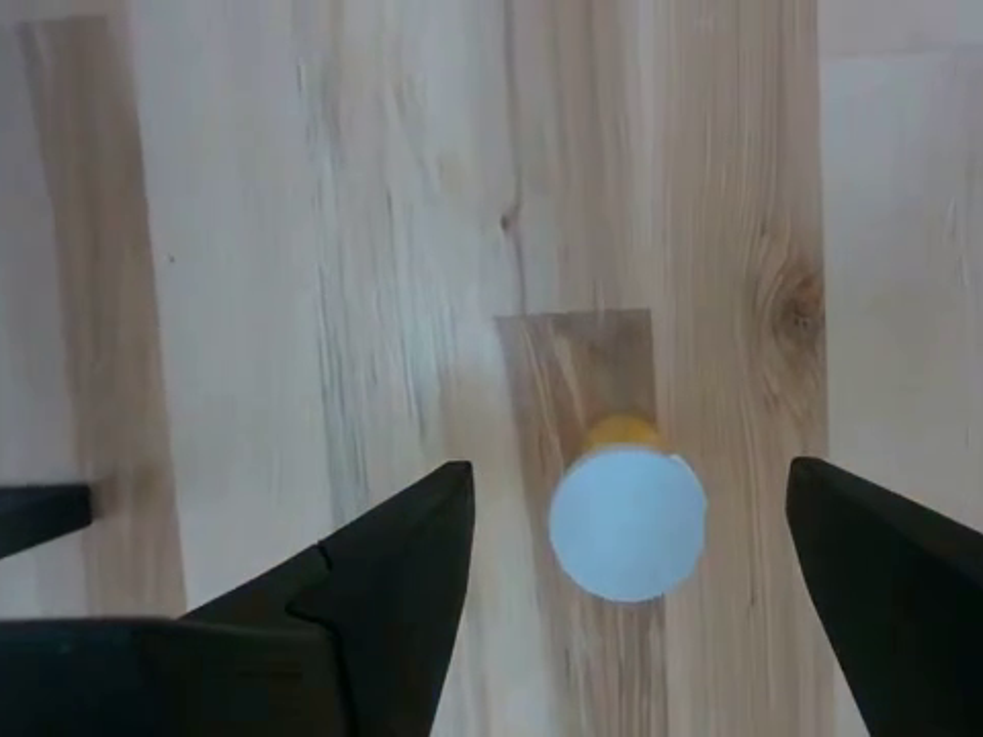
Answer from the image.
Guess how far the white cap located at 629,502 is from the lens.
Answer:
Roughly 0.110 m
